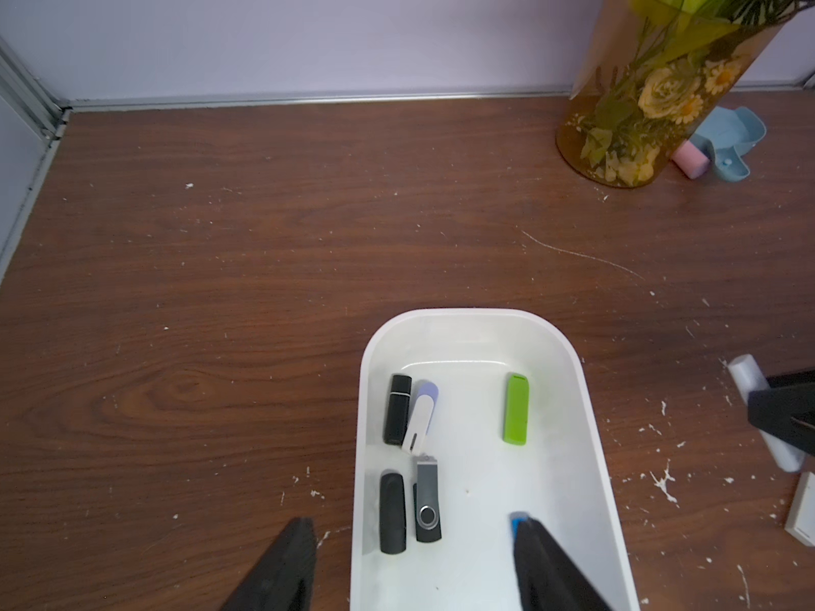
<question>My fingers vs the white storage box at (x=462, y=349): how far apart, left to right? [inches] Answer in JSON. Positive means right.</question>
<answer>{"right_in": 1.7}</answer>
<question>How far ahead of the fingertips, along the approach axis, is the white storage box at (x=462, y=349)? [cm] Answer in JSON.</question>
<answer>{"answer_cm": 21.2}</answer>
